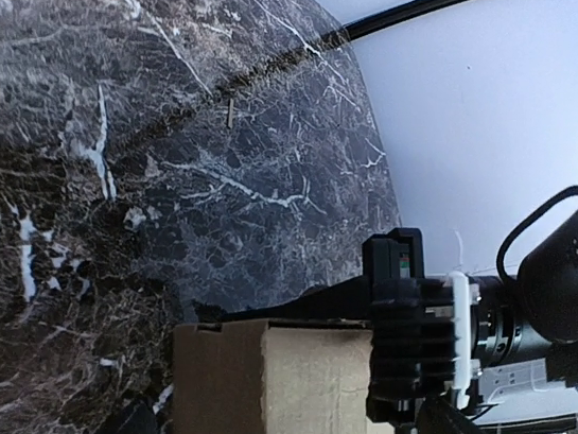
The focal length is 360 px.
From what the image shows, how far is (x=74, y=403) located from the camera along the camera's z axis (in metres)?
0.138

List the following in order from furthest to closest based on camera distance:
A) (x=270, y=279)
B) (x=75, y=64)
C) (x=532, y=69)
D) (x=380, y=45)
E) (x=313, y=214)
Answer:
(x=380, y=45) > (x=532, y=69) > (x=313, y=214) > (x=270, y=279) > (x=75, y=64)

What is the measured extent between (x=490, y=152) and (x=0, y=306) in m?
0.805

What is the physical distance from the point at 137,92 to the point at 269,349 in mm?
182

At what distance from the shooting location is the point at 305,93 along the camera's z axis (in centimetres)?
44.3

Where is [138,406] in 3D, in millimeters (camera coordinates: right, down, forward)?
(-41, 51, 83)

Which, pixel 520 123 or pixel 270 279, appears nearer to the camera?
pixel 270 279

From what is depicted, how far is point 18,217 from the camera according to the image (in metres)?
0.137

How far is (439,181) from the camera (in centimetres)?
74.2

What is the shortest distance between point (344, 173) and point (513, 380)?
39.6 centimetres

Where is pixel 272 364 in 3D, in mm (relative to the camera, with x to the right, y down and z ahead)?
(-6, 53, 123)

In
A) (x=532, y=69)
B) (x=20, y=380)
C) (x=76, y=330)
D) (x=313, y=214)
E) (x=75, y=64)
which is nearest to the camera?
(x=20, y=380)

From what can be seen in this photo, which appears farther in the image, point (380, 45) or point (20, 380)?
point (380, 45)

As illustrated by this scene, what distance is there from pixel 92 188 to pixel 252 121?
0.595 feet

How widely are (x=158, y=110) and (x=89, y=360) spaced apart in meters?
0.162

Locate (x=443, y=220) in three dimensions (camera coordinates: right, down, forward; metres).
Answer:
(0.337, 0.005, 0.744)

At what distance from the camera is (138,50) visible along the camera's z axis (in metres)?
0.220

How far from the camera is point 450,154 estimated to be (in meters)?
0.724

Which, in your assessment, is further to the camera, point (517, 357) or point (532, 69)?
point (532, 69)

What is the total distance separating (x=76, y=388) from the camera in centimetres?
14.1

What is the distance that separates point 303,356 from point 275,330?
0.017m

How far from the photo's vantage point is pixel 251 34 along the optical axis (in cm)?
35.8

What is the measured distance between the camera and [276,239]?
12.50 inches
